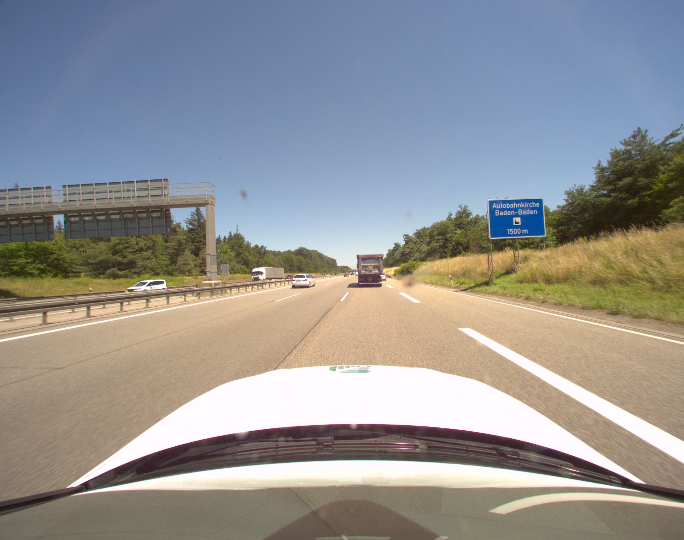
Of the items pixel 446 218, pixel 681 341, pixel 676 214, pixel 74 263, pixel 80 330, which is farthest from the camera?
pixel 446 218

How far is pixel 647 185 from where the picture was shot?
26.2m

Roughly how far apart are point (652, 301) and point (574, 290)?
3.57 m

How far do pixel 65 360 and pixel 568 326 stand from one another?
36.9 feet

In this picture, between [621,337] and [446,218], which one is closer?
[621,337]

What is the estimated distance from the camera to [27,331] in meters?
7.63

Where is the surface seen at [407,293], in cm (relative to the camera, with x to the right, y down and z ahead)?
(434, 174, 1824)

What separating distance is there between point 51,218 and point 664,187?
55548mm

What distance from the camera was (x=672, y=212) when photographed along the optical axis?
17.4 metres

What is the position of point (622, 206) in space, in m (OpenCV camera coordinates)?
(30.06, -6.70, 27.96)

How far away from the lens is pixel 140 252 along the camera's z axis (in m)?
53.1

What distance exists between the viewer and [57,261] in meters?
40.6

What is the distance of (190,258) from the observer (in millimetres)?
68614

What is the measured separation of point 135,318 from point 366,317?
27.9ft

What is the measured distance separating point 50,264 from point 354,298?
53.4 metres

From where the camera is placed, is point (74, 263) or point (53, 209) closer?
point (53, 209)

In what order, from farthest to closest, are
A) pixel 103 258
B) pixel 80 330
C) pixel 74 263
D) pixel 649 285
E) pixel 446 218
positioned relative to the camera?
pixel 446 218, pixel 74 263, pixel 103 258, pixel 649 285, pixel 80 330

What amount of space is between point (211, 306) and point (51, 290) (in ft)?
96.1

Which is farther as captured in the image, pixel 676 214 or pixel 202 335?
pixel 676 214

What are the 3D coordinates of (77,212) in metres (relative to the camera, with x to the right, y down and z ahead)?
(-21.67, -4.47, 20.58)

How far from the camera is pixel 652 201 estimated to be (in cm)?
2563

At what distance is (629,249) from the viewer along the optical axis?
35.5 ft

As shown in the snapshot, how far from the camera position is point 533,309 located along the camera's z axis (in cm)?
973
